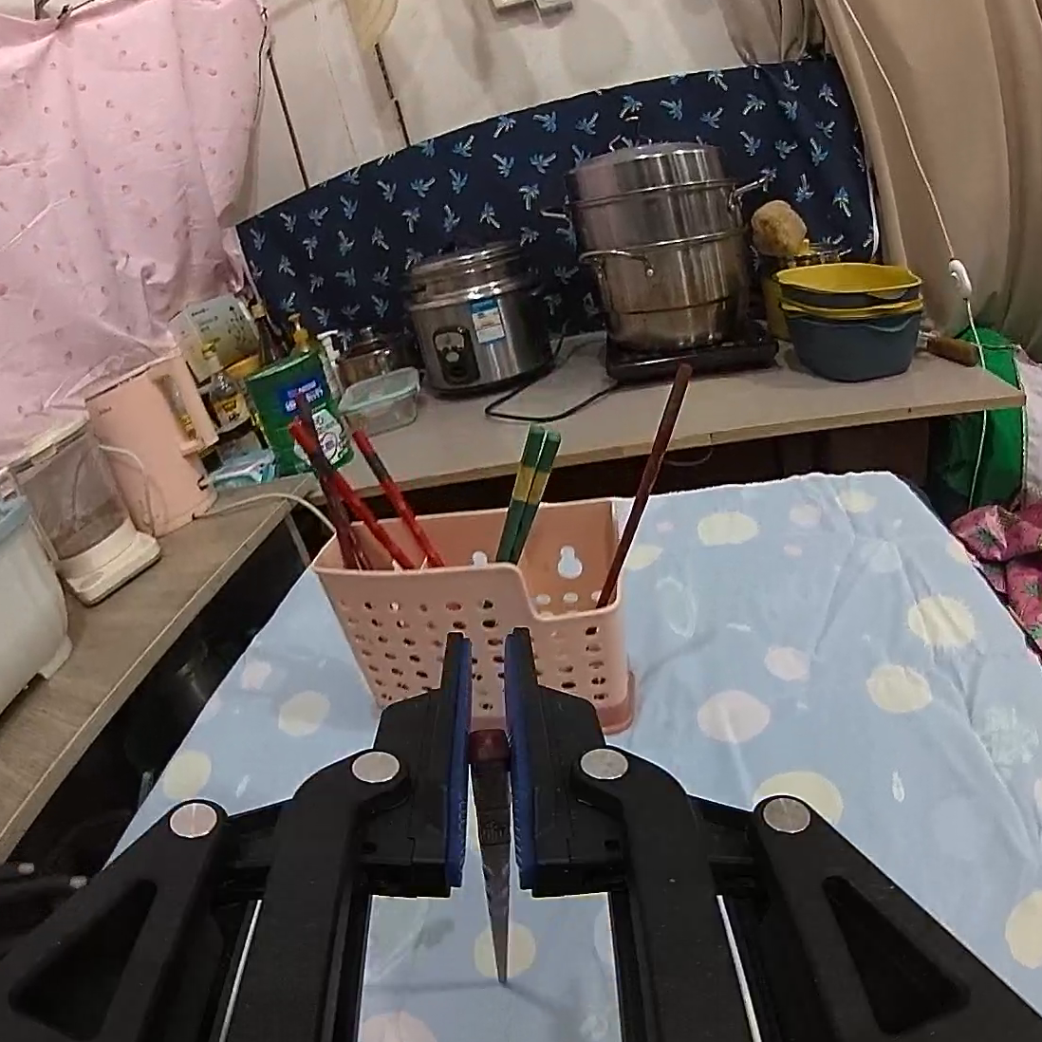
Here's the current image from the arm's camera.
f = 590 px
Is a gripper opening of 50cm wide enough to fit around the rice cooker at column 482, row 337?
Yes.
Is the rice cooker at column 482, row 337 a place that the dark red chopstick at column 361, row 439 reaches by moving closer to the camera or farther from the camera?
Farther.
If the gripper picked up the rice cooker at column 482, row 337, would it bring it closer to the camera or farther from the camera to place it at the pink perforated utensil holder at column 398, row 620?
Closer.
which way should the dark red chopstick at column 361, row 439 move sideways to be horizontally centered in the image? one word please.
Right.
If someone slid the rice cooker at column 482, row 337 over to the pink perforated utensil holder at column 398, row 620, would it travel up or down in the frame?
Down.
vertically in the picture, does the pink perforated utensil holder at column 398, row 620 go down or up to reach the dark red chopstick at column 361, row 439?
Up.
